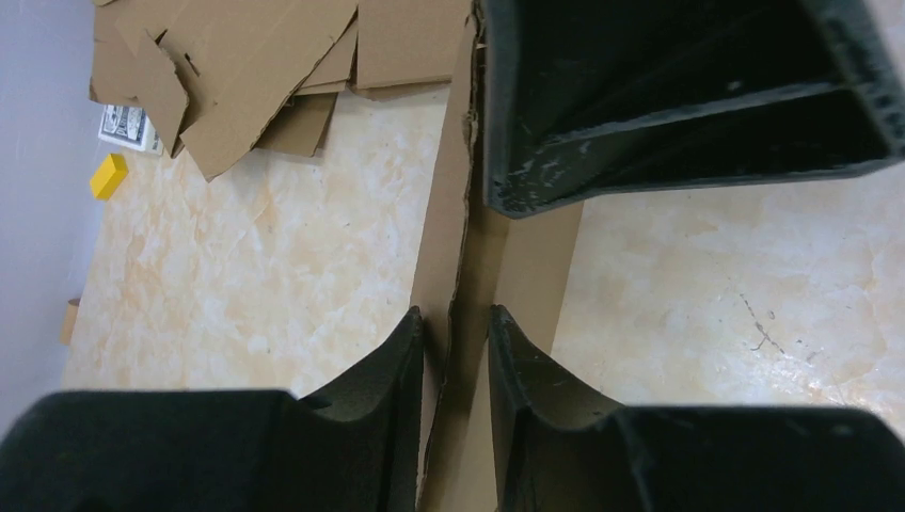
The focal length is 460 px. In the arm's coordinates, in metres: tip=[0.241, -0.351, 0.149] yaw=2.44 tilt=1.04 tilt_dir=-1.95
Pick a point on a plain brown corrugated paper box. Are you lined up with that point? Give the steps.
Plain brown corrugated paper box: at (494, 260)
Going straight down, the gripper lands at: (460, 315)
Error right in the picture ≈ 0.011 m
Error up in the picture ≈ 0.017 m
Picture right, in the arm's axes = (cos(yaw), sin(yaw)) = (cos(2.44), sin(2.44)) = (-0.764, 0.645)
Picture up, in the arm's axes = (-sin(yaw), cos(yaw)) = (-0.645, -0.764)
Move = error right * picture right + error up * picture up = 0.011 * (-0.764, 0.645) + 0.017 * (-0.645, -0.764) = (-0.019, -0.006) m
New position = tip + move = (0.241, -0.351) + (-0.019, -0.006) = (0.222, -0.357) m
Distance to move = sqrt((-0.019)^2 + (-0.006)^2) = 0.01992 m
Lined up (within 0.02 m)? 0.01992 < 0.02, so yes
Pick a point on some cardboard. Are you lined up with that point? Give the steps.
Cardboard: at (161, 93)
Going straight down, the gripper lands at: (460, 315)
Error right in the picture ≈ -0.317 m
Error up in the picture ≈ 0.172 m
Picture right, in the arm's axes = (cos(yaw), sin(yaw)) = (cos(2.44), sin(2.44)) = (-0.764, 0.645)
Picture up, in the arm's axes = (-sin(yaw), cos(yaw)) = (-0.645, -0.764)
Move = error right * picture right + error up * picture up = -0.317 * (-0.764, 0.645) + 0.172 * (-0.645, -0.764) = (0.131, -0.336) m
New position = tip + move = (0.241, -0.351) + (0.131, -0.336) = (0.372, -0.687) m
Distance to move = sqrt(0.131^2 + (-0.336)^2) = 0.361 m
Lined up (within 0.02 m)? 0.361 >= 0.02, so no
